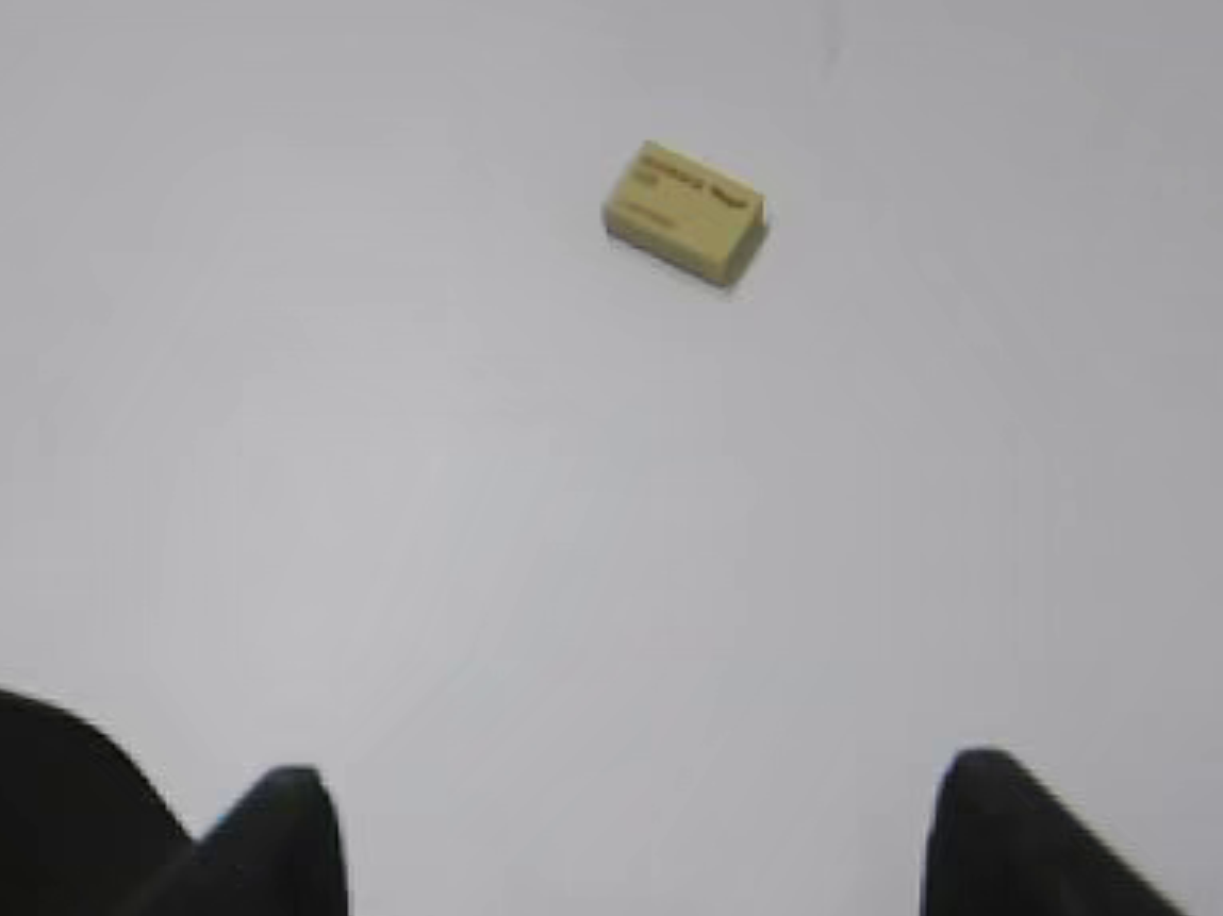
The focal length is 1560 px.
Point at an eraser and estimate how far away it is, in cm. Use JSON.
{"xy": [675, 209], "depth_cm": 35.8}
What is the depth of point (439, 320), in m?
0.360
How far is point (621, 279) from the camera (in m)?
0.364
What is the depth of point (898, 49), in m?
0.385
